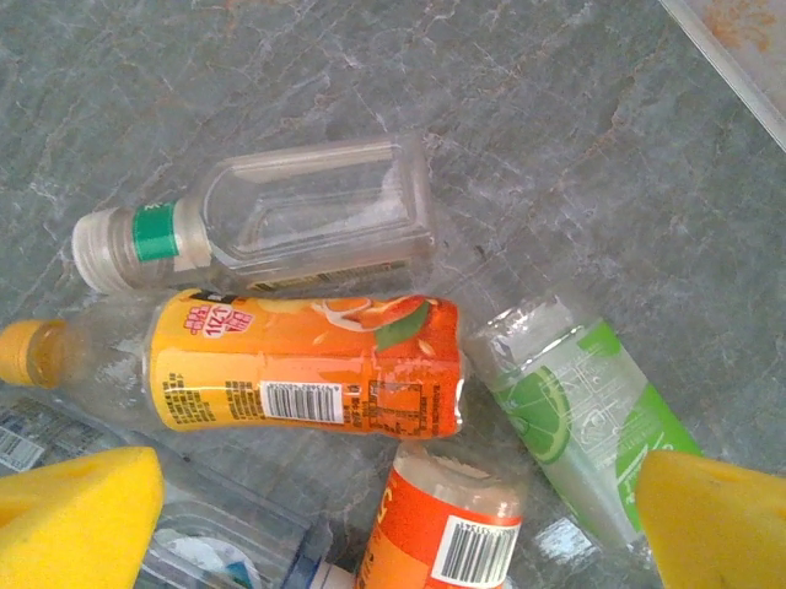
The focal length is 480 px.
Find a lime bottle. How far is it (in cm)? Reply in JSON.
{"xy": [585, 410], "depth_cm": 18.6}
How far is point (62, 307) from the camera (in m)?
0.256
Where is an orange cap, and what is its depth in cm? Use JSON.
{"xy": [17, 336], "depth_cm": 20.9}
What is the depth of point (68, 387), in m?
0.202
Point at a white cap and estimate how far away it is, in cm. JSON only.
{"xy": [91, 248], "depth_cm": 21.1}
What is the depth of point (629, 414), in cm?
18.5
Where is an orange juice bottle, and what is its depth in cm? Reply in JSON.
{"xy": [187, 361], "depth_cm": 19.0}
